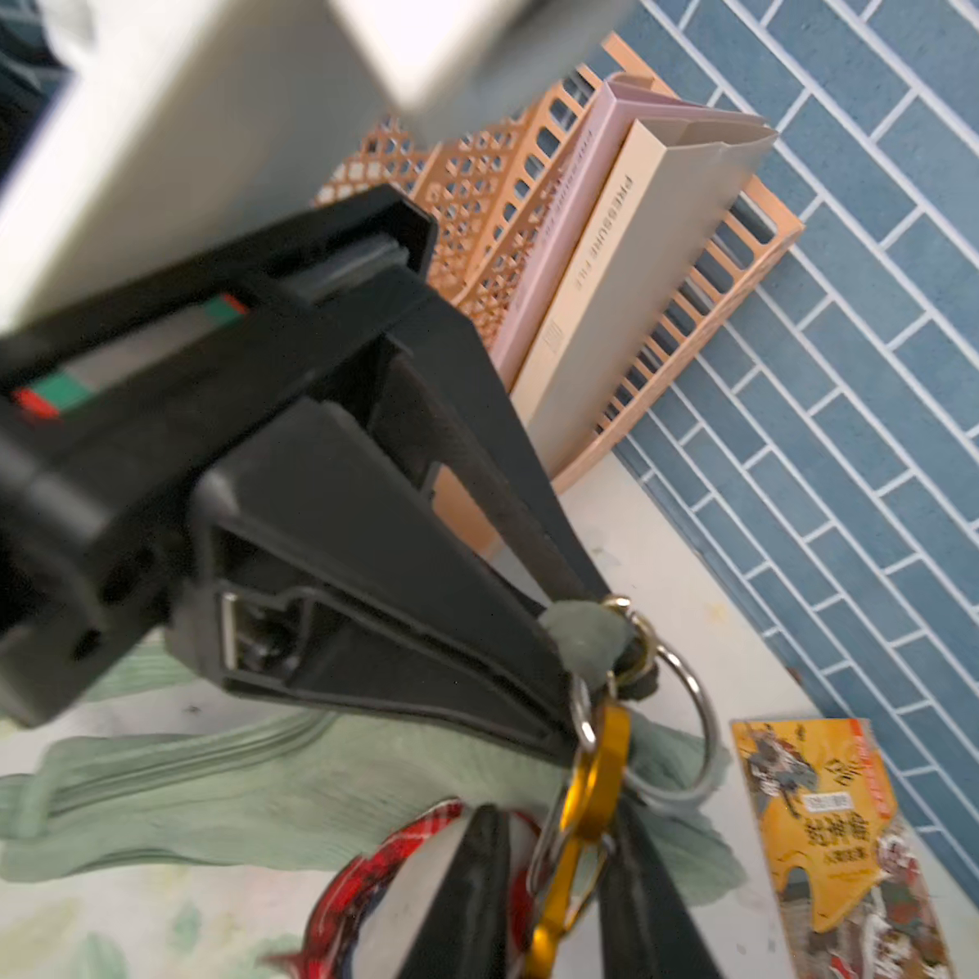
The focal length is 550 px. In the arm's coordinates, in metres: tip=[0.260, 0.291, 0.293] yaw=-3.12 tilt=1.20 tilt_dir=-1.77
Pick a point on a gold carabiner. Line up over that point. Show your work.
Gold carabiner: pixel (583, 817)
Going straight down, the gripper lands at: (543, 824)
Offset right in the picture ≈ 0.001 m
Offset up in the picture ≈ -0.001 m
Picture right, in the arm's axes = (cos(yaw), sin(yaw)) = (cos(-3.12), sin(-3.12)) = (-1.000, -0.022)
Picture up, in the arm's axes = (-sin(yaw), cos(yaw)) = (0.022, -1.000)
Move = offset right · picture right + offset up · picture up = 0.001 · (-1.000, -0.022) + (-0.001) · (0.022, -1.000) = (-0.001, 0.001) m
New position = tip + move = (0.260, 0.291) + (-0.001, 0.001) = (0.259, 0.292) m
Length of the move = √((-0.001)² + 0.001²) = 0.001 m
Lined up before the move (within 0.02 m)? 0.001 < 0.02, so yes
